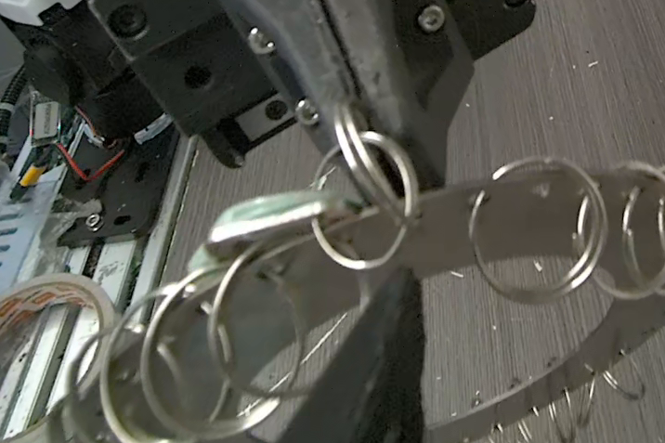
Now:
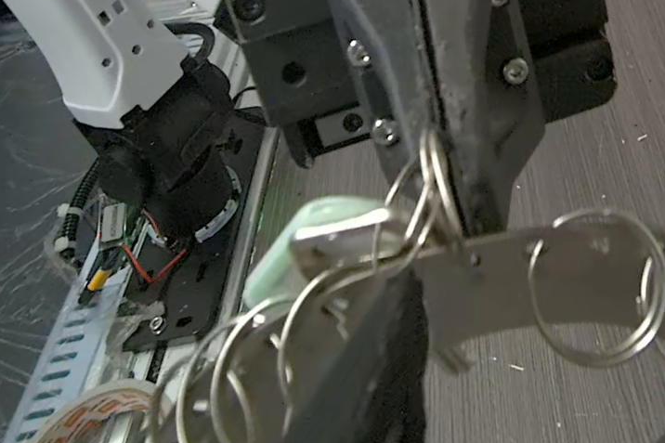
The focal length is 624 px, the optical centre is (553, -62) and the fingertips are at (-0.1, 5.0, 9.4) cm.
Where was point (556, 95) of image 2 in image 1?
[479, 30]
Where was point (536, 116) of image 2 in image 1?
[461, 57]
